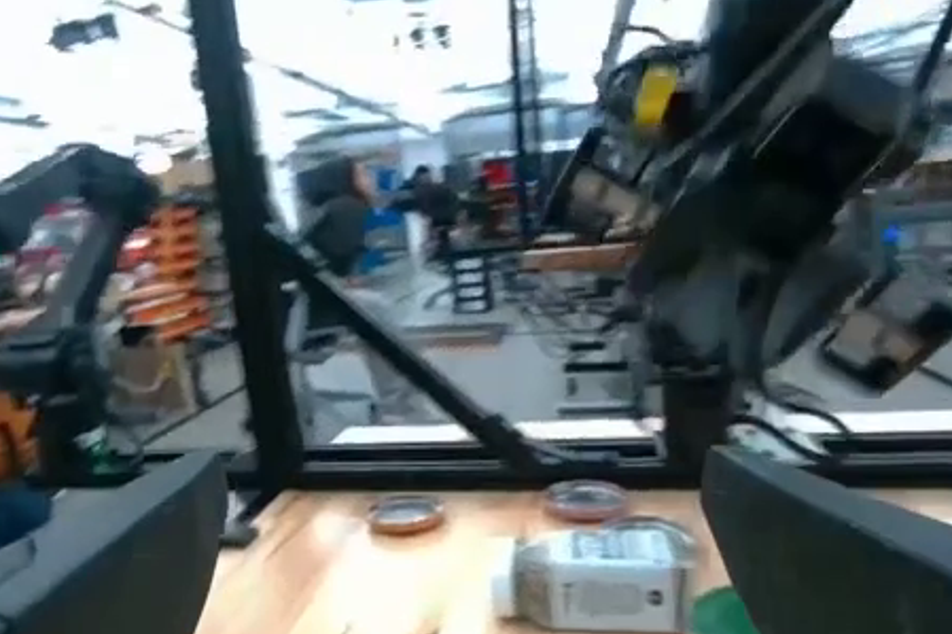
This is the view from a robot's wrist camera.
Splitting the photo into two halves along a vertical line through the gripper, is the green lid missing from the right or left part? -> left
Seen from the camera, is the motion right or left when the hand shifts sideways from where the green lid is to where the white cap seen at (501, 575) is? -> left
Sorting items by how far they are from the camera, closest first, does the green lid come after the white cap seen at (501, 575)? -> no
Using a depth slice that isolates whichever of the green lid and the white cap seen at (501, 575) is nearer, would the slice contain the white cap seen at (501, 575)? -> no
